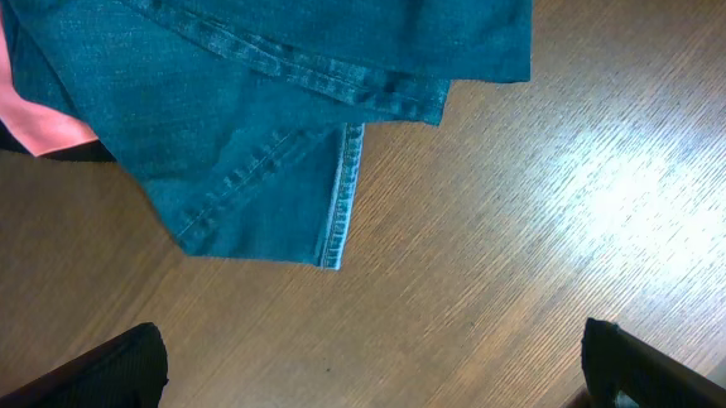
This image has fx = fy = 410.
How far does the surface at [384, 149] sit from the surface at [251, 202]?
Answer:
0.10 meters
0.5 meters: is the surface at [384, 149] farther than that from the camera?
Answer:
no
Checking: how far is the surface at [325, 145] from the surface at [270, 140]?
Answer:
0.04 meters
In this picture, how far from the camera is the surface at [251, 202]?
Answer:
0.28 meters
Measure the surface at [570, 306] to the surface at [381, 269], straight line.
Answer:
0.15 meters
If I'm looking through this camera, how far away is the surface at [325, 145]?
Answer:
0.28 meters
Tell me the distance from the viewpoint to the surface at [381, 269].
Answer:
0.30 meters
